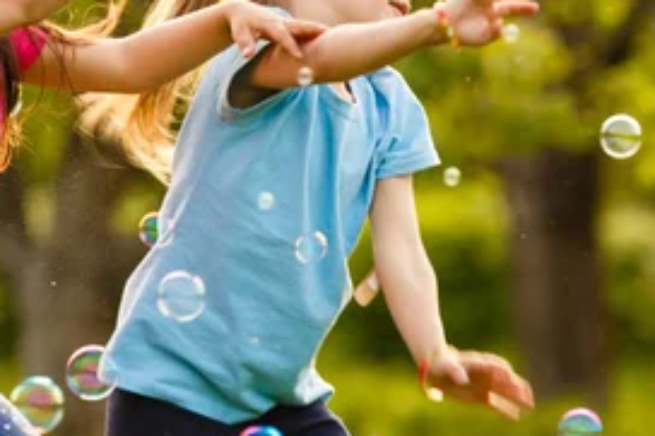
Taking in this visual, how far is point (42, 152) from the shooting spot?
626 inches

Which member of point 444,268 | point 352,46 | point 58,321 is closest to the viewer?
point 352,46

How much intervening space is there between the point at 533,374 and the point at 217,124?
16161 mm

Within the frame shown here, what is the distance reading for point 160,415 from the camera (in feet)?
18.5

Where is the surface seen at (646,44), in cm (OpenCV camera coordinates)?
(155, -84, 1787)

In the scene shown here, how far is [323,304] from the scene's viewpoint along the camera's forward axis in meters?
5.76

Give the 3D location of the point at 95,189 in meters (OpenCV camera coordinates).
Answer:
(-0.87, -0.11, 13.69)

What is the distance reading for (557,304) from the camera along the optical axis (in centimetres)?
2176

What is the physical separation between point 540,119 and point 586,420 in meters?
7.30

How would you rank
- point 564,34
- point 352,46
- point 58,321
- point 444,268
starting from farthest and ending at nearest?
1. point 444,268
2. point 564,34
3. point 58,321
4. point 352,46

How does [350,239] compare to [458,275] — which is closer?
[350,239]

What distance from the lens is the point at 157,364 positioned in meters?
5.67

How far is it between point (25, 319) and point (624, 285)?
16.0m

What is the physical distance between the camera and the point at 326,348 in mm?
31840

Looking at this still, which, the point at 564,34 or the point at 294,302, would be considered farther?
the point at 564,34

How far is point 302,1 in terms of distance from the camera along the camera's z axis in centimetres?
591

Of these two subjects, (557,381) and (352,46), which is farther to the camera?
(557,381)

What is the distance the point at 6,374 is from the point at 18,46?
2307cm

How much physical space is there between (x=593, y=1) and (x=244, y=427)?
27.7ft

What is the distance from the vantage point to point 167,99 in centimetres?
644

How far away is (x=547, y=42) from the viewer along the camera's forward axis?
14.0 meters

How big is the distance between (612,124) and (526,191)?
13290 mm

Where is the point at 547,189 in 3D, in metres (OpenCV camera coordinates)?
(1.25, -0.16, 20.81)
